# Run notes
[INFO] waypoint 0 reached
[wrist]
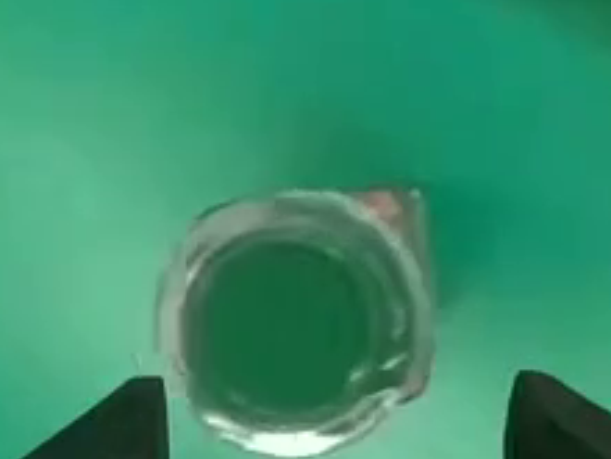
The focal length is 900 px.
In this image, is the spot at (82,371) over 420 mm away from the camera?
no

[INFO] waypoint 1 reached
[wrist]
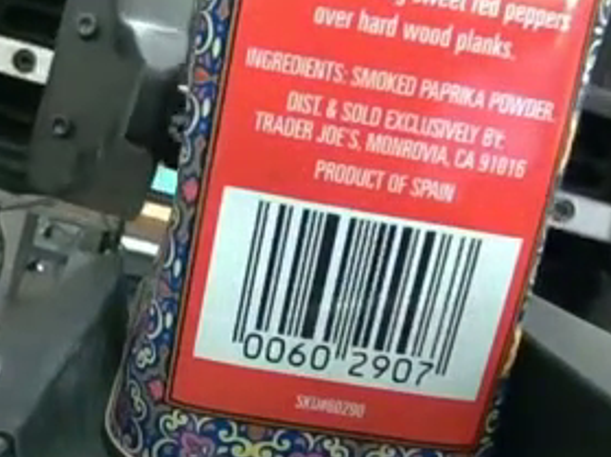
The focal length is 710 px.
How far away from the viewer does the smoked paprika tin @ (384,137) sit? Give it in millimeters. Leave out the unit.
69

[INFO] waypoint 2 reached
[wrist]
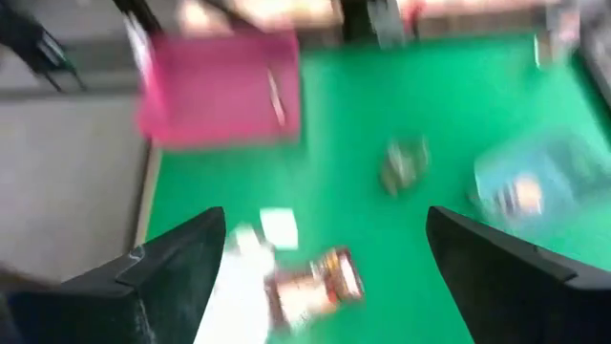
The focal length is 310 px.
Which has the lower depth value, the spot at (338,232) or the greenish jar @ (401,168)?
greenish jar @ (401,168)

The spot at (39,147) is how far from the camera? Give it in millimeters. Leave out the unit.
1538

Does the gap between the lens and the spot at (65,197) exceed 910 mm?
yes

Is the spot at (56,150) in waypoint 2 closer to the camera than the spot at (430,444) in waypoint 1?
no

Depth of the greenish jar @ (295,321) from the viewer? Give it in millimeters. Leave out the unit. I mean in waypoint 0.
147

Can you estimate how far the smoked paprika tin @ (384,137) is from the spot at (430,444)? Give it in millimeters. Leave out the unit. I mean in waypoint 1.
34

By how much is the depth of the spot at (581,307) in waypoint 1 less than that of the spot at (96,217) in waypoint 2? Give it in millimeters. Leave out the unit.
1146

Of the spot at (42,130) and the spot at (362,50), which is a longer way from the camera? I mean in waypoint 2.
spot at (42,130)

